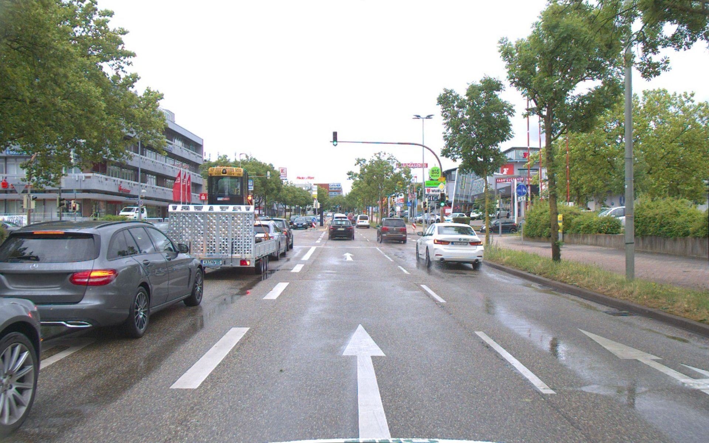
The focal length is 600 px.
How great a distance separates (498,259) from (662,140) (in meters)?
30.7

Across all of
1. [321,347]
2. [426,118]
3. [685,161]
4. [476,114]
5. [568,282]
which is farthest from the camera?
[426,118]

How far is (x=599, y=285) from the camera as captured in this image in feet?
42.5

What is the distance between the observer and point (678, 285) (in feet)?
39.6

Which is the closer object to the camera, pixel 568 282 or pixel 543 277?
pixel 568 282

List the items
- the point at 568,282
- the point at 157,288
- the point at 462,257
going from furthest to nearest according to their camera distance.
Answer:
1. the point at 462,257
2. the point at 568,282
3. the point at 157,288

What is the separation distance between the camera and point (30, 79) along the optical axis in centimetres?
2042

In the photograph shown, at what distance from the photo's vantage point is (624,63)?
11.6 m

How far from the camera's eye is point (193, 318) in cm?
928

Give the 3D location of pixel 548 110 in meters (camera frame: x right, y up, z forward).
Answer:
(5.35, 2.92, 16.95)

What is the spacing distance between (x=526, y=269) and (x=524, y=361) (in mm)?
11661

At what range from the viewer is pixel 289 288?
13158mm

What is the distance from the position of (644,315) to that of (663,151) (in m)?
39.5

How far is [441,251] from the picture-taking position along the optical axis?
61.3ft

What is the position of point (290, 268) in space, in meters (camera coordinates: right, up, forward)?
(-2.18, -1.51, 18.77)

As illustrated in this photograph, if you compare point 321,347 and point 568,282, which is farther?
point 568,282

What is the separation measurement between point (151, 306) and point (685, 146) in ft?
168

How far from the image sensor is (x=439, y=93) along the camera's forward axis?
26.0 meters

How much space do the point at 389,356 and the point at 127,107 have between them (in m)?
25.6

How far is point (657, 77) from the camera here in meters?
11.6

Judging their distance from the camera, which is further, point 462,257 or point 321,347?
point 462,257

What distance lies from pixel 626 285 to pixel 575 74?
571cm

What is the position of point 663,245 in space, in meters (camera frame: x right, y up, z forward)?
(11.31, -0.98, 22.29)
